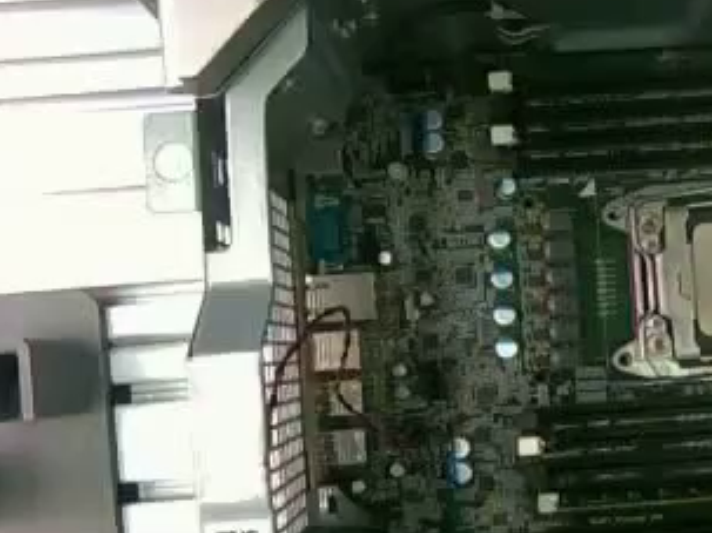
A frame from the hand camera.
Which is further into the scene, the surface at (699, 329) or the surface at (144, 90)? the surface at (144, 90)
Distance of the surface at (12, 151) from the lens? 40.6 centimeters
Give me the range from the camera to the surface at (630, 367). 34.3 centimeters
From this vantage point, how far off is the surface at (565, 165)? 35.3 centimeters
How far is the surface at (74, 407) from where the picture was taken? 38.2 centimeters
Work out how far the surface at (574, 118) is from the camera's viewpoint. 35.3 centimeters
